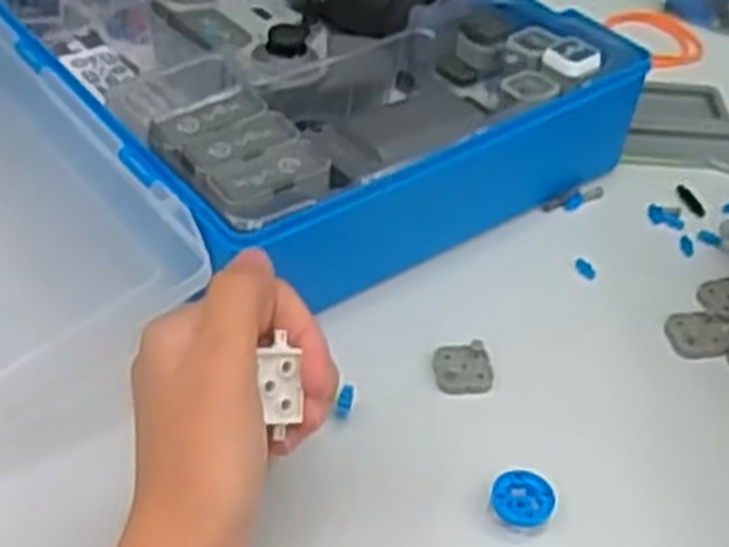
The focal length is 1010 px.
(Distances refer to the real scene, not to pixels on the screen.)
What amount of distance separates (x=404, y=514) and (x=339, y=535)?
0.029 meters

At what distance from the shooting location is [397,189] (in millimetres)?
469

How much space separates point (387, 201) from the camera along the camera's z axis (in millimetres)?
468

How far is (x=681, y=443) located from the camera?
17.57 inches

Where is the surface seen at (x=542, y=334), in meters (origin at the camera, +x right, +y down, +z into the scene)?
(0.083, 0.031, 0.485)

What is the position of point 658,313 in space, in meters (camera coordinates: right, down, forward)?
(0.140, 0.021, 0.500)

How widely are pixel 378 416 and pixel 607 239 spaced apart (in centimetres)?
17.7

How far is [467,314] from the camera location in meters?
0.488

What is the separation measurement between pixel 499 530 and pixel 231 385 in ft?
0.494

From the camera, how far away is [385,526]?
40.1cm

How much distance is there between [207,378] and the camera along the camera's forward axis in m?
0.308

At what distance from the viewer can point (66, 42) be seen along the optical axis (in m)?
0.635

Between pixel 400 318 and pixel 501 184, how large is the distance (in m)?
0.100

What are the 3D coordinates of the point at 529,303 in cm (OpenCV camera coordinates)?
(7.9, 1.7, 49.9)

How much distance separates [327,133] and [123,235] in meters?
0.128

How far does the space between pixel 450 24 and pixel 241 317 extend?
0.956 feet

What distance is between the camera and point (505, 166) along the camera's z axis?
1.716 feet

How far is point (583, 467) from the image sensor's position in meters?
0.430
